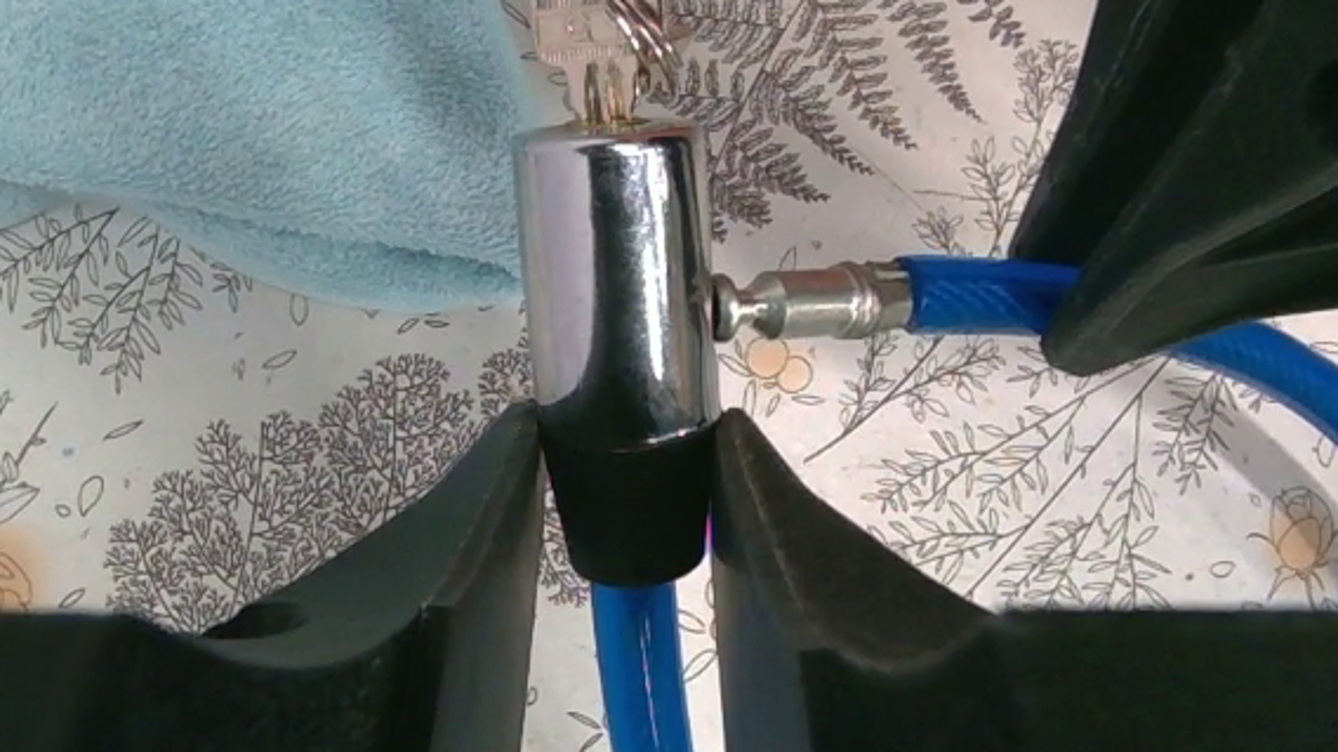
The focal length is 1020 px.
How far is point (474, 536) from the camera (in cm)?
9.5
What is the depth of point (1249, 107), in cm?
10.2
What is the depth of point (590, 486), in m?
0.129
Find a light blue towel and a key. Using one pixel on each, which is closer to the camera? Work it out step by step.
Light blue towel: pixel (69, 5), depth ≈ 18.9 cm
Key: pixel (594, 41), depth ≈ 13.3 cm
Depths: 13.3 < 18.9
Closer to the camera: key
